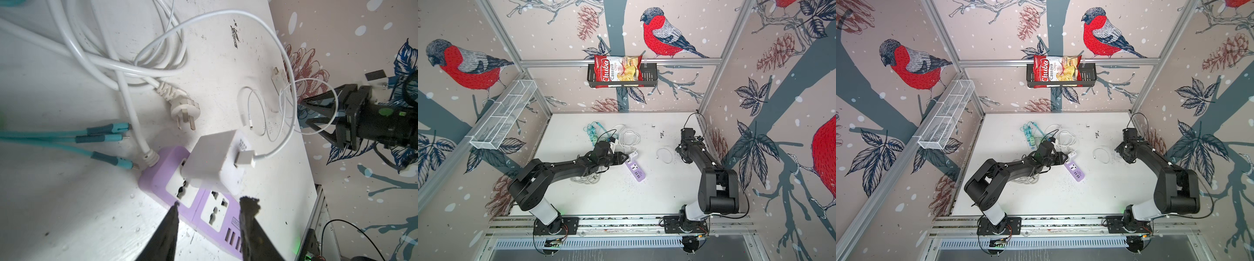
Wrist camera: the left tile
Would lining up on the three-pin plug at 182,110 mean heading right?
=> no
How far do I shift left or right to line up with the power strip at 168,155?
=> 3.6 cm to the left
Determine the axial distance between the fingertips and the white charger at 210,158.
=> around 3.8 cm
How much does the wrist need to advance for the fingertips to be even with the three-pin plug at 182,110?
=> around 9.4 cm
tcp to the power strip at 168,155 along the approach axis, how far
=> around 5.2 cm
